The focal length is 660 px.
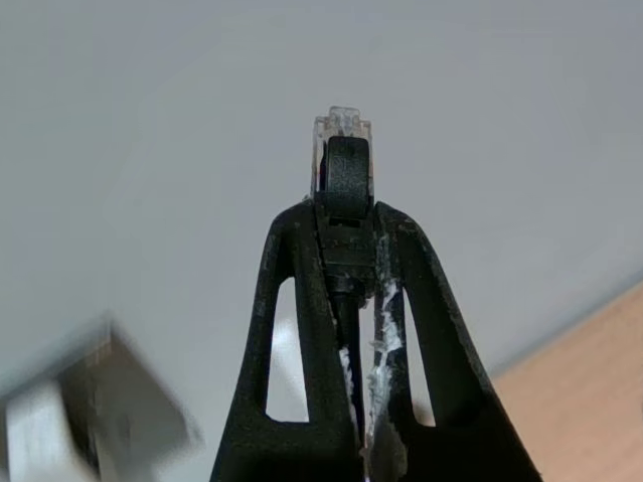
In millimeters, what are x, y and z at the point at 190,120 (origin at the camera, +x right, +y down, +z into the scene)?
(-55, -50, 275)

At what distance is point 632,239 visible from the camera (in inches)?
17.21

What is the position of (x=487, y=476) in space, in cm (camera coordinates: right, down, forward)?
(2.0, 2.8, 7.8)

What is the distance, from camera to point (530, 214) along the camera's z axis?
38.7 centimetres

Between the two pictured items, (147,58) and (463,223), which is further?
(463,223)

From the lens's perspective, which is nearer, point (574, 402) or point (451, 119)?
point (451, 119)

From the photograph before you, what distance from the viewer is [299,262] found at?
10.9cm

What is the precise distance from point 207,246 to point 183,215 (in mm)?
20

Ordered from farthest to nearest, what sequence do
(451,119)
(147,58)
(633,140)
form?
(633,140)
(451,119)
(147,58)

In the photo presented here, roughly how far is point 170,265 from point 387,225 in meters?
0.201

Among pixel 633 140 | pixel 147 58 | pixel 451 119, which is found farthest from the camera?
pixel 633 140

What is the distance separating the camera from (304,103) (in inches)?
11.58

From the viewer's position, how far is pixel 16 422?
30.1 centimetres

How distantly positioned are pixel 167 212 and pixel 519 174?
19.6 cm

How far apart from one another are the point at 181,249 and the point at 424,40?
0.147 meters

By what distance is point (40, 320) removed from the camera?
28.5 centimetres

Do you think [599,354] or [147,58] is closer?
[147,58]

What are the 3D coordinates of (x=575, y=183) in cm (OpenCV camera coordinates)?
(14.8, -3.3, 39.1)

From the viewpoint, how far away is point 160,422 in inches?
13.27

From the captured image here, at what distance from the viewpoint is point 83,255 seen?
11.05 inches

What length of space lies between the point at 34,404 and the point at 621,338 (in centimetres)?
34.9

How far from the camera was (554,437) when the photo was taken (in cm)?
39.3
